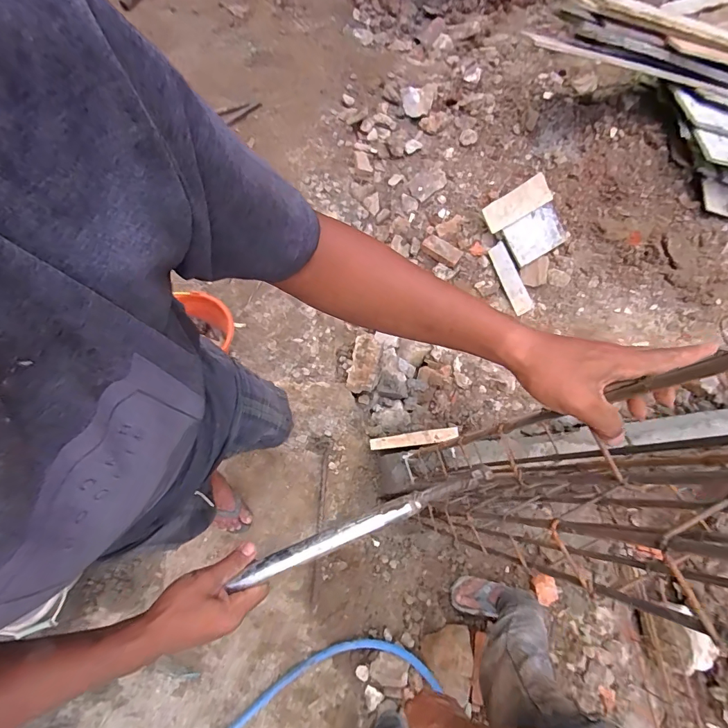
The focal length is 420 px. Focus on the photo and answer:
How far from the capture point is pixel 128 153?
226mm

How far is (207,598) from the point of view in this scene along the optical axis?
1.478 ft

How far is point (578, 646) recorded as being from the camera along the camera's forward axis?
1.382m

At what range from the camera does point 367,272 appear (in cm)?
39.5

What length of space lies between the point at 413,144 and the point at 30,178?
5.980 feet

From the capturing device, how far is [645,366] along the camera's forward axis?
1.165 ft

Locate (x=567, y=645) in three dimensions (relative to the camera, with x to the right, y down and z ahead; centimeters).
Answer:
(67.0, 92.5, 137.8)

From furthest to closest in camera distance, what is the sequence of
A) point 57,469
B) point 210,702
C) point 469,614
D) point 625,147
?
1. point 625,147
2. point 469,614
3. point 210,702
4. point 57,469

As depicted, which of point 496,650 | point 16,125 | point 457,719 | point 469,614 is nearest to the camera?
point 16,125

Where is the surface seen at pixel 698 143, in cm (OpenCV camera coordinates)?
(112.9, -74.3, 141.2)

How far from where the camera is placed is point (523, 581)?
4.670 feet

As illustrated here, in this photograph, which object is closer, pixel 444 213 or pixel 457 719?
pixel 457 719

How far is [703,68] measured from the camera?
1358 mm

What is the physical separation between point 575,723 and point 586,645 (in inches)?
36.40

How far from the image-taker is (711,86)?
4.533 ft

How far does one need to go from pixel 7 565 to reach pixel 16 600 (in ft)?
0.166

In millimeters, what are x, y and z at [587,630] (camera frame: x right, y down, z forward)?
(755, 900, 1413)

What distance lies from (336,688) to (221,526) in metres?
0.569

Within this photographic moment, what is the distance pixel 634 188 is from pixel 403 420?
121.6 cm

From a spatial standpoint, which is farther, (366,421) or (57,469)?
(366,421)

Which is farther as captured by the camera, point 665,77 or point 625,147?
point 625,147

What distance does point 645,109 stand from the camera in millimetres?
1525

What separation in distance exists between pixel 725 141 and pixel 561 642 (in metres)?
1.728
